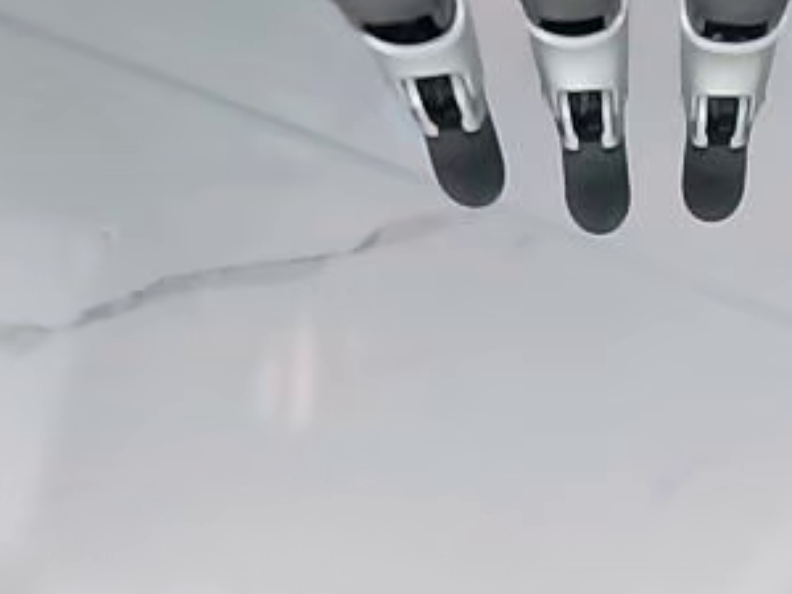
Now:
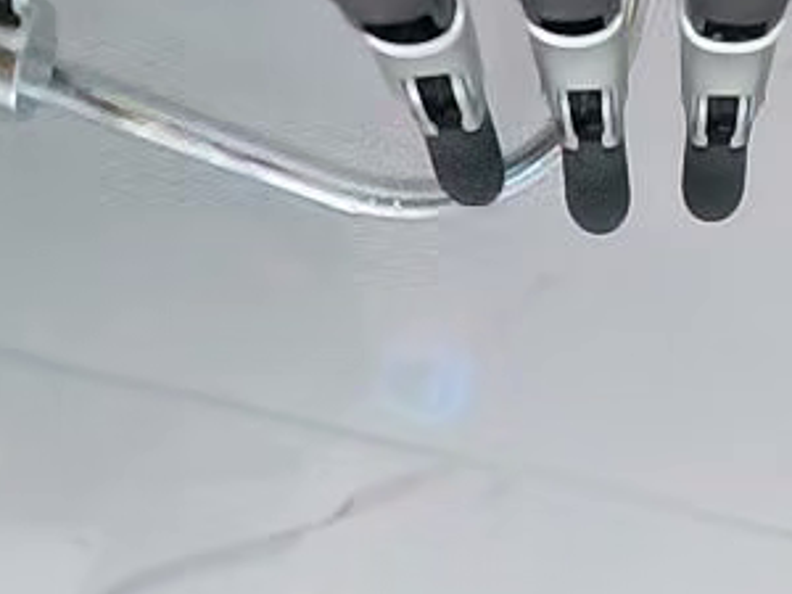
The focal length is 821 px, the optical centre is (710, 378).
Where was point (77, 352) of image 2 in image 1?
[88, 36]
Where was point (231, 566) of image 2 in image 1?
[252, 283]
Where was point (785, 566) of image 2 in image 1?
[788, 354]
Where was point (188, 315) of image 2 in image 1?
[205, 9]
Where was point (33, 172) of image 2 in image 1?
out of view
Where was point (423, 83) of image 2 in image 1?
on the gripper
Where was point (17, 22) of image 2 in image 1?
out of view
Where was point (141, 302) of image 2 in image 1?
out of view
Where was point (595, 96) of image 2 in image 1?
on the gripper
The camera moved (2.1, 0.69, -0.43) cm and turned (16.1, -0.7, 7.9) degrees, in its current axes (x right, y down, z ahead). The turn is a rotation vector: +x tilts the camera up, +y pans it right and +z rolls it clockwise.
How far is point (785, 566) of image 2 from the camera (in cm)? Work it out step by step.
Match in image 1: (788, 354)
Lens distortion: small
Corrected for the turn = (788, 354) rotated by (-16.1, 0.7, -7.9) degrees = (813, 577)
Parallax in x = 813 - 785 = 28 px
Pixels from centre = 813 - 710 = 103 px
Depth = (focal length × move right - pixels from centre × move ahead) / parallax = (821 × 2.1 - 103 × (-0.43)) / 28 = (1724.1 - (-44.29)) / 28 = 1768.39 / 28 = 63.2 cm
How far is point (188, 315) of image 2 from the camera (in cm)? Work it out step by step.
Match in image 1: (205, 9)
Lens distortion: small
Corrected for the turn = (205, 9) rotated by (-16.1, 0.7, -7.9) degrees = (225, 327)
Parallax in x = 225 - 188 = 37 px
Pixels from centre = 225 - 710 = -485 px
Depth = (focal length × move right - pixels from centre × move ahead) / parallax = (821 × 2.1 - (-485) × (-0.43)) / 37 = (1724.1 - 208.55) / 37 = 1515.55 / 37 = 41.0 cm
